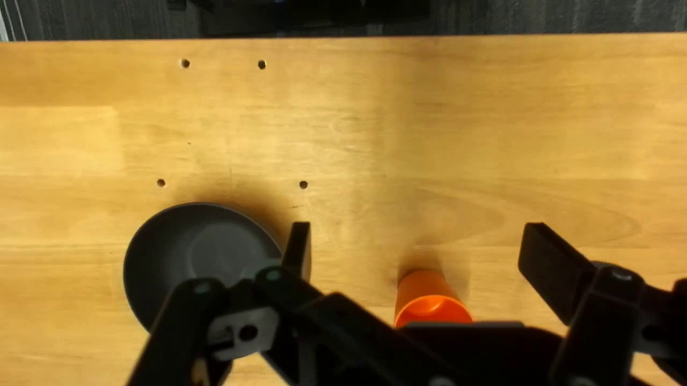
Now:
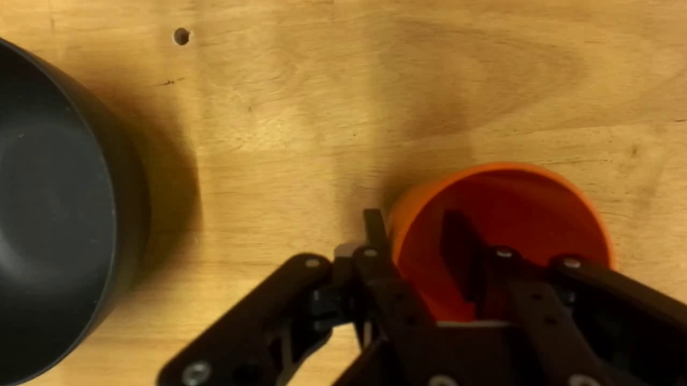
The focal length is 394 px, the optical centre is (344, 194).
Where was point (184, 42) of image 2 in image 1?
[304, 187]
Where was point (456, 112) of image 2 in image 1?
[441, 234]
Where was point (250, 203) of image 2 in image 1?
[333, 268]
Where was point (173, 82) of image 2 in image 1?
[296, 207]
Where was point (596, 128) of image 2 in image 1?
[505, 247]
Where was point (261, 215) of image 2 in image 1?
[339, 274]
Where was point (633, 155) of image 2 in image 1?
hidden
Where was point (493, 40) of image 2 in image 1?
[461, 203]
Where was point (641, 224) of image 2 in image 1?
[521, 291]
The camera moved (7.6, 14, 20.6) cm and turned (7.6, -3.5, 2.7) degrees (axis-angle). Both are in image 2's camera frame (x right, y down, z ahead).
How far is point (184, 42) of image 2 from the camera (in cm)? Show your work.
Match in image 1: (304, 187)
Lens distortion: small
With the camera's turn undone = (304, 187) rotated by (-7.6, 3.5, -2.7) degrees = (329, 241)
Disparity in y = 241 - 42 = 199 px
Pixels from centre = 241 - 194 = 47 px
Depth = (focal length * move down - pixels from centre * move ahead) / disparity = (394 * 14 - 47 * 20.6) / 199 = (5516 - 968.2) / 199 = 4547.8 / 199 = 22.9 cm
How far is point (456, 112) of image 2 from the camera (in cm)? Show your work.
Match in image 1: (441, 234)
Lens distortion: small
With the camera's turn undone = (441, 234) rotated by (-7.6, 3.5, -2.7) degrees = (473, 284)
Disparity in y = 284 - 112 = 172 px
Pixels from centre = 284 - 194 = 90 px
Depth = (focal length * move down - pixels from centre * move ahead) / disparity = (394 * 14 - 90 * 20.6) / 172 = (5516 - 1854) / 172 = 3662 / 172 = 21.3 cm
